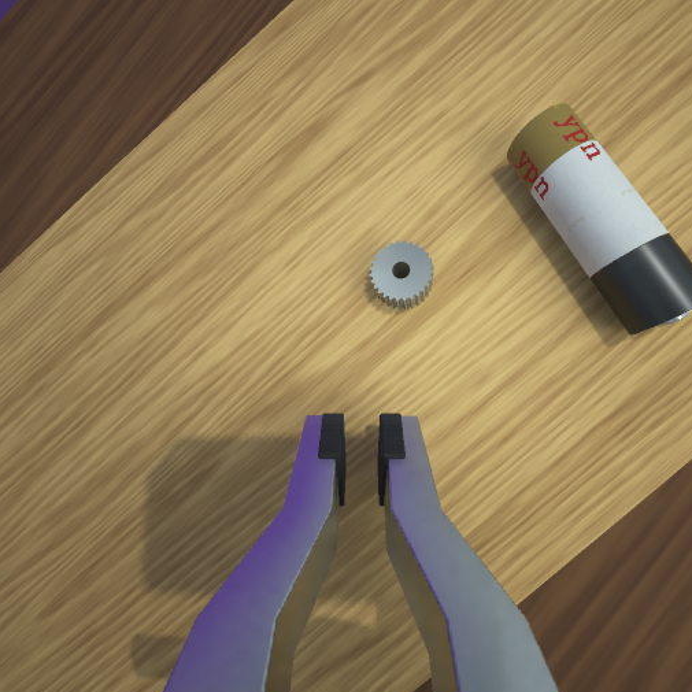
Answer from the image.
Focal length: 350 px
Is it the point at (462, 156) or the battery at (606, 222) that's closer to the camera?
=> The battery at (606, 222).
Checking: how far is the gear at (400, 265) from my camera right now? Roughly is fine. Don't use digits.
=> Five inches.
How far is the point at (348, 325) from where the picture was taken? Roughly is fine. Don't use digits.
=> Five inches.
So how far is the gear at (400, 265) from the battery at (606, 222)? Roughly is fine. Don't use digits.
=> Two inches.
Camera distance of the point at (503, 230)? Roughly is fine. Don't use digits.
=> Five inches.
i need the depth for the point at (626, 366)
Roughly is fine. Don't use digits.
=> Four inches.
is the camera less than 3 inches away from the point at (329, 256)
Write 1 for yes and 0 for no.
=> 0
